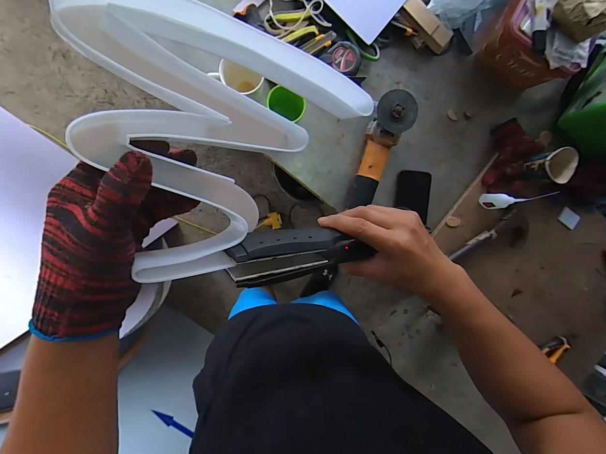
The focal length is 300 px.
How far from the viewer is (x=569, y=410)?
324mm

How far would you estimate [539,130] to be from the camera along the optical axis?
76.1 cm

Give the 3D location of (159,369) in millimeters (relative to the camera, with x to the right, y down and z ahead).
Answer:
(-459, 458, 954)

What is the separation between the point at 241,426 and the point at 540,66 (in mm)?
849

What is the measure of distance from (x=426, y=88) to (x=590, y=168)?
47.0cm

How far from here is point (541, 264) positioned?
779mm

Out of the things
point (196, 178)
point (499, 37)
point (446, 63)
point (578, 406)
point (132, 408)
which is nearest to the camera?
point (196, 178)

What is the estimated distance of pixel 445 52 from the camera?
0.711 m

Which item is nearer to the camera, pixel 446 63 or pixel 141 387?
pixel 446 63

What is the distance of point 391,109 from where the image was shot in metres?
0.611

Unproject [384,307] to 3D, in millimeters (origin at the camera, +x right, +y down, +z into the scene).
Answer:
(421, 416, 1535)

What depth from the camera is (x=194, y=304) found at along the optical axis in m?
1.437

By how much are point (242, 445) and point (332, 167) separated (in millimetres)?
561

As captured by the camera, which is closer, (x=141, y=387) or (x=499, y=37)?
(x=499, y=37)

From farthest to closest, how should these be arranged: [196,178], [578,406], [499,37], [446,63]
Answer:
[446,63] > [499,37] > [578,406] > [196,178]

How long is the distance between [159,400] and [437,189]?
1.023 meters

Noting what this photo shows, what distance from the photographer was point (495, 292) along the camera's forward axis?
2.481 ft

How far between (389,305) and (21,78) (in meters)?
1.953

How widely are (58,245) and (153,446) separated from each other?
3.189 feet

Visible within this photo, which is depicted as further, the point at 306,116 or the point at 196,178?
the point at 306,116

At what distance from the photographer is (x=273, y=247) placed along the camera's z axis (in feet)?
0.908

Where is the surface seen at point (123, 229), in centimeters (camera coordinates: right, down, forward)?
(-12.6, 0.1, 20.9)

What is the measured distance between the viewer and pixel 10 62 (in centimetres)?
123.3
